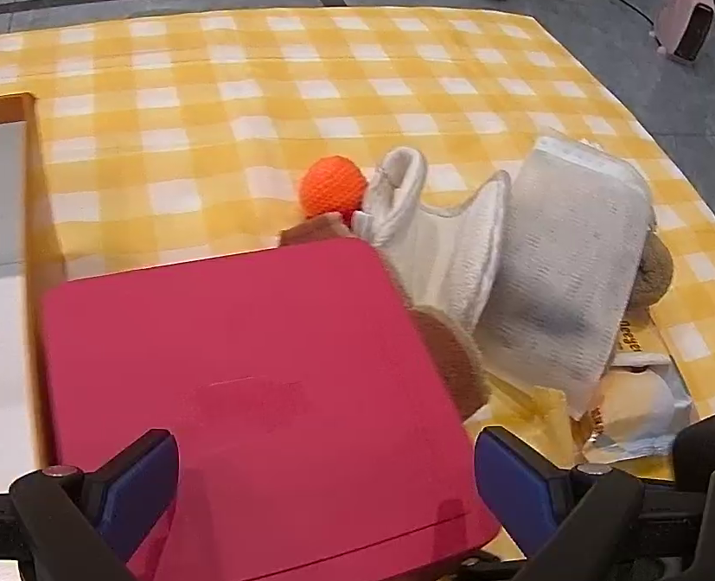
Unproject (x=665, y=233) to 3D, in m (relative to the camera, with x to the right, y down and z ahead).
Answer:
(0.239, -0.044, 0.460)

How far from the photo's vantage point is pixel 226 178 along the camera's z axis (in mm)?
396

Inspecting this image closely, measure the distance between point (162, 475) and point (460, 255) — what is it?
0.239m

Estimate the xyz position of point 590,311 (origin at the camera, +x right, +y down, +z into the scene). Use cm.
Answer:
(12.1, 1.1, 32.1)

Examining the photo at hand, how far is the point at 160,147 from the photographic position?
0.405m

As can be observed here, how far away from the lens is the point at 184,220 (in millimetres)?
369

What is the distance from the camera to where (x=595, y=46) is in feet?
5.214

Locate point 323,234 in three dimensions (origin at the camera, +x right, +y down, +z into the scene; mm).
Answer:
(-15, -25, 293)

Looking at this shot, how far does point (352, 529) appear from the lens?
163 millimetres

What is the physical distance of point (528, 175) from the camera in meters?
0.340

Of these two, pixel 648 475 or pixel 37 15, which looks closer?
pixel 648 475

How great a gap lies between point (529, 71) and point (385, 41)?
0.140m

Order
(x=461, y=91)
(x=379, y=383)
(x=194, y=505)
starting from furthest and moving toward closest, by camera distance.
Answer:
(x=461, y=91) > (x=379, y=383) > (x=194, y=505)

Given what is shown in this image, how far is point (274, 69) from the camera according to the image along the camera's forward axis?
0.489m

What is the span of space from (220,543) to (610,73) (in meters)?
1.639

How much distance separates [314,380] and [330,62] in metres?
0.384

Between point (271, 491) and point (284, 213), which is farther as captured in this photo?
point (284, 213)

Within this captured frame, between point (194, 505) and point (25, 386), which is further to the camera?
point (25, 386)

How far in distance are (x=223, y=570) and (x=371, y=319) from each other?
0.304 ft

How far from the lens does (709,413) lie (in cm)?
35.9

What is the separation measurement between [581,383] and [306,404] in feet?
0.611

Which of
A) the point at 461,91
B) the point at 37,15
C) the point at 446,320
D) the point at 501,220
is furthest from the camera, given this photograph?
the point at 37,15

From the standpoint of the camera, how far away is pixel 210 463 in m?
0.167
